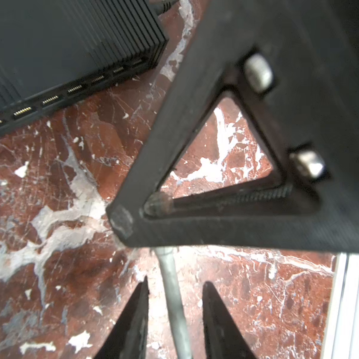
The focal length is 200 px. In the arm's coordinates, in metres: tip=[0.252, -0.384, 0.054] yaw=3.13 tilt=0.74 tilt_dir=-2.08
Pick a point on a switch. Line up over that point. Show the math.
Switch: pixel (13, 62)
Spot straight below the gripper: (147, 272)
Offset right in the picture ≈ -0.073 m
Offset up in the picture ≈ 0.099 m
Picture right, in the arm's axes = (cos(yaw), sin(yaw)) = (cos(3.13), sin(3.13)) = (-1.000, 0.012)
Picture up, in the arm's axes = (-sin(yaw), cos(yaw)) = (-0.012, -1.000)
Move = offset right × picture right + offset up × picture up = -0.073 × (-1.000, 0.012) + 0.099 × (-0.012, -1.000) = (0.072, -0.100) m
Target = tip + move = (0.252, -0.384) + (0.072, -0.100) = (0.324, -0.484) m
Length of the move = √(0.072² + (-0.100)²) = 0.123 m
Lined up to begin with (within 0.02 m)? 0.123 ≥ 0.02, so no
